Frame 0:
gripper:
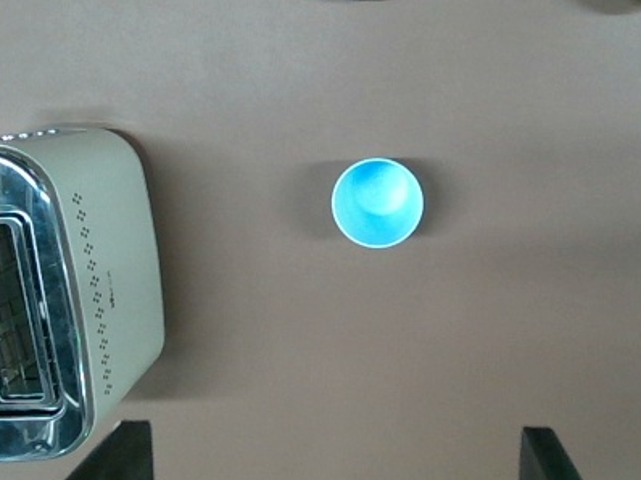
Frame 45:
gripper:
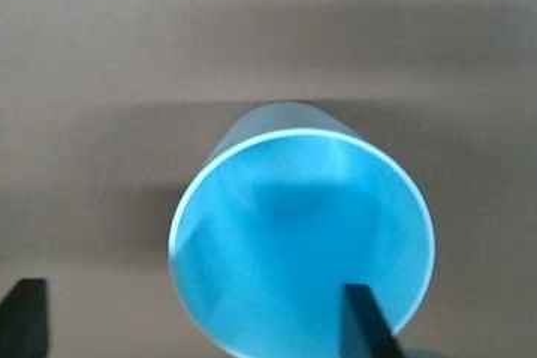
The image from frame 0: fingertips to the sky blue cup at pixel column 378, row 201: 449 millimeters
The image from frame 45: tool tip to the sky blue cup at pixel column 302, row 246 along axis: 73 millimeters
